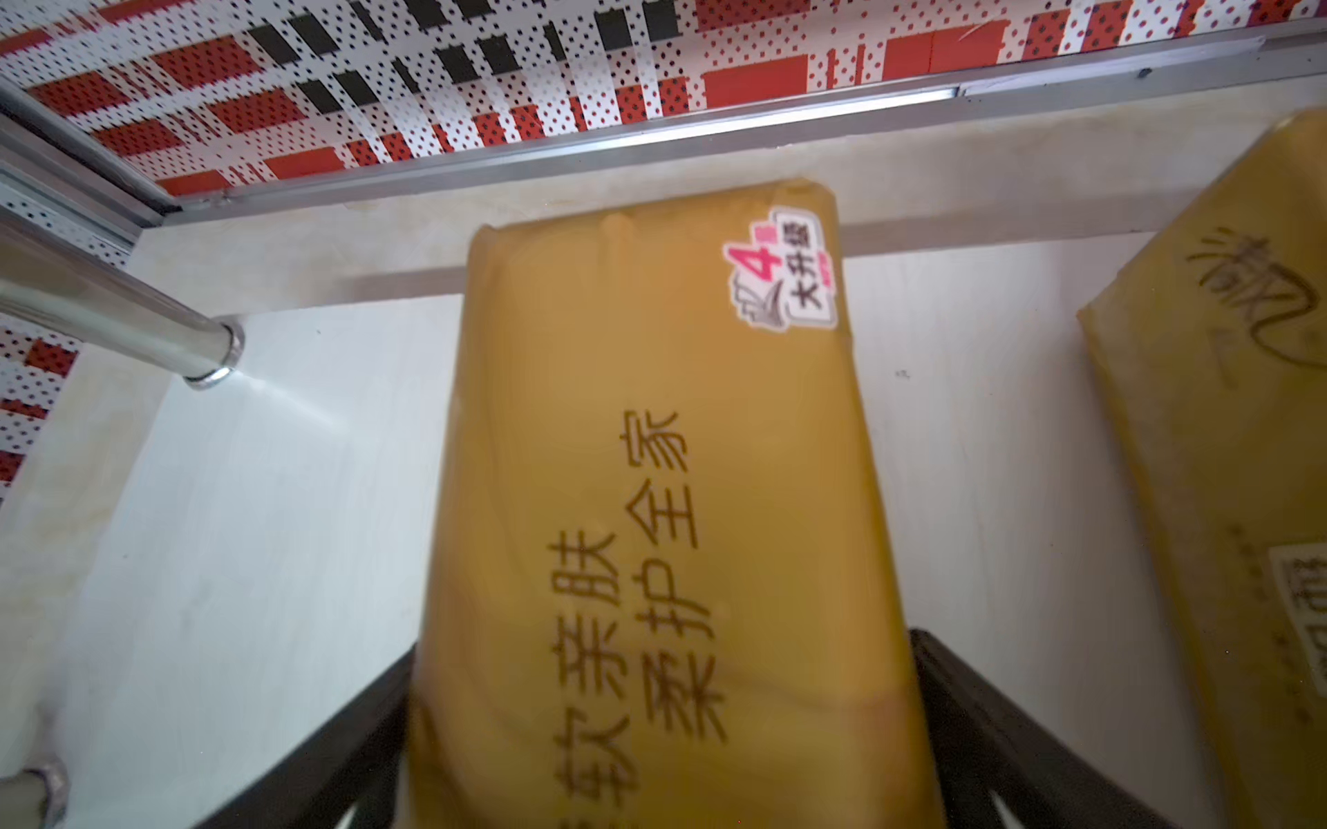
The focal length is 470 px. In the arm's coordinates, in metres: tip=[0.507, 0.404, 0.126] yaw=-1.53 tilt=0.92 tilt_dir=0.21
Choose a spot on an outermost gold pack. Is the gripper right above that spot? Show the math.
Outermost gold pack: at (665, 660)
Where the gripper would land: (669, 672)
Offset right in the image ≈ 0.008 m
Offset up in the image ≈ 0.004 m
Image right, in the arm's axes = (cos(yaw), sin(yaw)) = (cos(-1.53), sin(-1.53)) = (0.041, -0.999)
Image up, in the arm's axes = (-sin(yaw), cos(yaw)) = (0.999, 0.041)
Move = offset right · image right + offset up · image up = 0.008 · (0.041, -0.999) + 0.004 · (0.999, 0.041) = (0.004, -0.008) m
New position = tip + move = (0.507, 0.404) + (0.004, -0.008) = (0.511, 0.396) m
Length of the move = √(0.004² + (-0.008)²) = 0.009 m
Lined up (within 0.02 m)? 0.009 < 0.02, so yes
